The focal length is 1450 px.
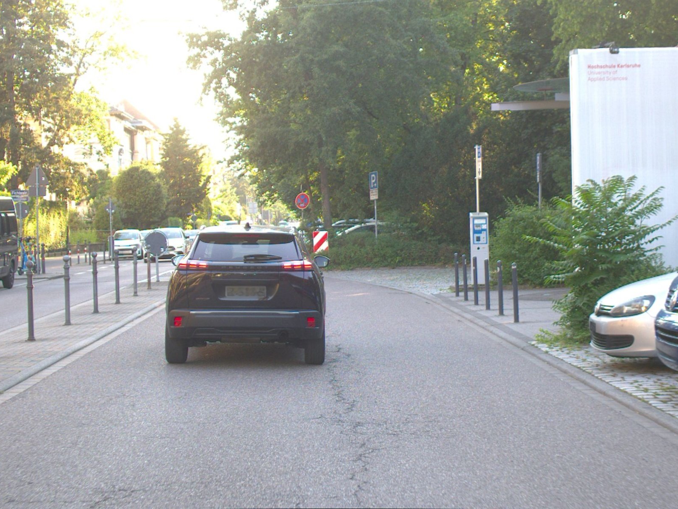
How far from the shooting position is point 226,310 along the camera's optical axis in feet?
49.5

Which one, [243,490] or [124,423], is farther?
[124,423]

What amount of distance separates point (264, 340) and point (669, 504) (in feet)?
24.5

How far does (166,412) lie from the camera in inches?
465

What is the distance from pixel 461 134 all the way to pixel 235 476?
4140 cm

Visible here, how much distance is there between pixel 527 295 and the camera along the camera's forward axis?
1198 inches

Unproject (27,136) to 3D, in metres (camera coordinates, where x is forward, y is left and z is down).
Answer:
(78.10, 16.75, -6.32)

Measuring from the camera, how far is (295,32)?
4892 centimetres

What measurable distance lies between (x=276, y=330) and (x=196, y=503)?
698 cm

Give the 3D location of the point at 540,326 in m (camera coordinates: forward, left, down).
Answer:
(21.70, -3.01, 1.07)

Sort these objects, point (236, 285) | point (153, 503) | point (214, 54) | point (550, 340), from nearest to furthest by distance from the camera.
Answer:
point (153, 503) < point (236, 285) < point (550, 340) < point (214, 54)

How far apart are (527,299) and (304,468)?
20.0m

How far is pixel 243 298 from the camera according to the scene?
15.0m

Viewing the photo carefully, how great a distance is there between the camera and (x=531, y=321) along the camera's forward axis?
2260 centimetres

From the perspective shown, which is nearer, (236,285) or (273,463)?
(273,463)

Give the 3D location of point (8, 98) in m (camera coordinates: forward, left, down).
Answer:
(78.87, 17.97, -8.41)

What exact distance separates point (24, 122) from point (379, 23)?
35.1 meters

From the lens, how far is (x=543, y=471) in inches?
360

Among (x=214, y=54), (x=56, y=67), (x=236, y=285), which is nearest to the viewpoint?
(x=236, y=285)

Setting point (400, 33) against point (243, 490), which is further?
point (400, 33)

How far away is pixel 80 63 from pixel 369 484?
72489mm

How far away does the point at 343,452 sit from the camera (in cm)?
997

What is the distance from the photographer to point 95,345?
710 inches
